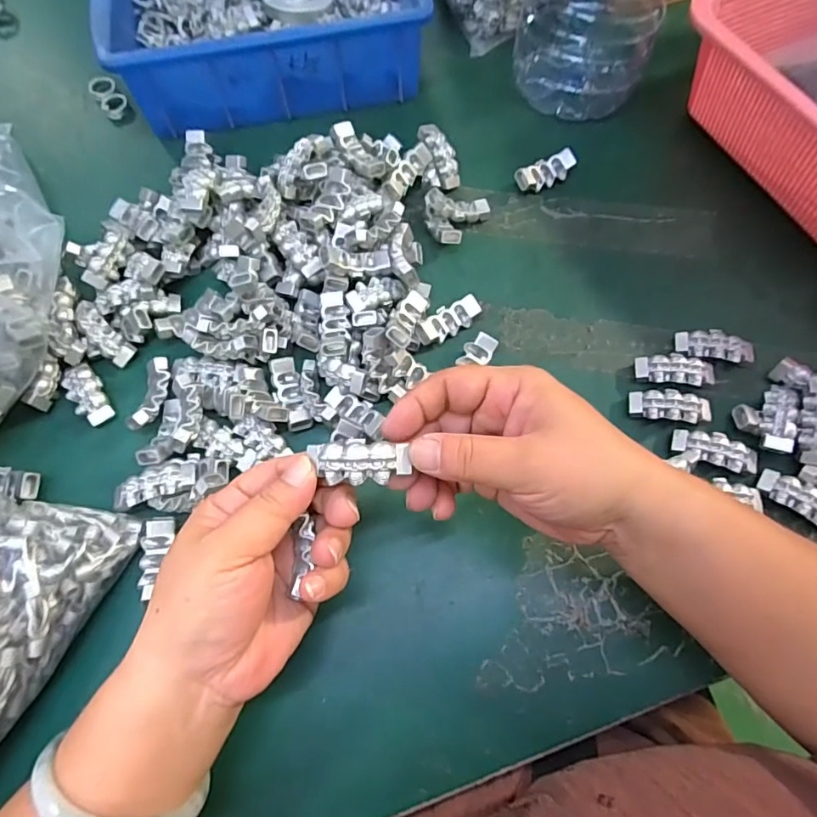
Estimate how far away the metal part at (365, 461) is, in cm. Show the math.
Endpoints: (313, 464), (410, 461)
Actual size ≈ 4.4 cm
Apparent size = sqrt((410 - 313)^2 + (464 - 461)^2) = 97 px
Focal length ≈ 520 px
Depth = focal length * actual size / apparent size = 520 * 4.4 / 97 = 23.6 cm
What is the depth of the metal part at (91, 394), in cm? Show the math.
Endpoints: (69, 368), (104, 424)
Actual size ≈ 4.2 cm
Apparent size = sqrt((104 - 69)^2 + (424 - 368)^2) = 66 px
Depth = focal length * actual size / apparent size = 520 * 4.2 / 66 = 33.1 cm
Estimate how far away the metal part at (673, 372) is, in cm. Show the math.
Endpoints: (633, 365), (714, 373)
Actual size ≈ 5.2 cm
Apparent size = sqrt((714 - 633)^2 + (373 - 365)^2) = 81 px
Depth = focal length * actual size / apparent size = 520 * 5.2 / 81 = 33.4 cm
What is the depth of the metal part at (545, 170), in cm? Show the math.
Endpoints: (517, 185), (576, 159)
Actual size ≈ 4.9 cm
Apparent size = sqrt((576 - 517)^2 + (185 - 159)^2) = 64 px
Depth = focal length * actual size / apparent size = 520 * 4.9 / 64 = 39.8 cm
